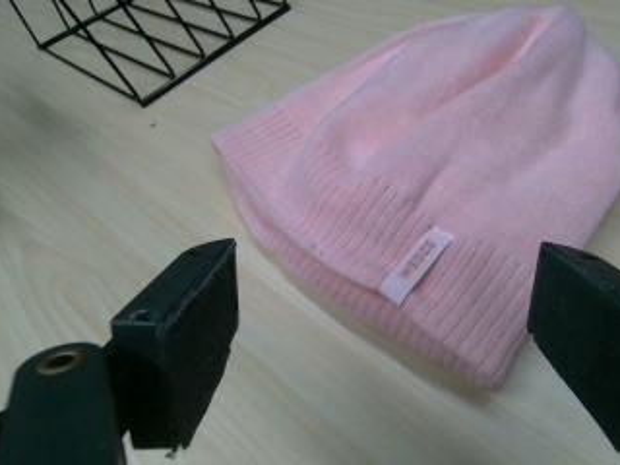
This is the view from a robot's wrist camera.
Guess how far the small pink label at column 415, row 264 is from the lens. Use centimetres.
Its depth is about 16 cm.
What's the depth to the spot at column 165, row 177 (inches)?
I'd say 10 in.
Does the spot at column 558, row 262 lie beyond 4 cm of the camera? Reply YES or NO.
YES
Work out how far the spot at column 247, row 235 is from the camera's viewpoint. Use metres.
That's 0.22 m.
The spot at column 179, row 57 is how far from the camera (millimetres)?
Estimated at 358 mm.
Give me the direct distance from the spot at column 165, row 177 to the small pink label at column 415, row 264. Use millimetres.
I'd say 174 mm.
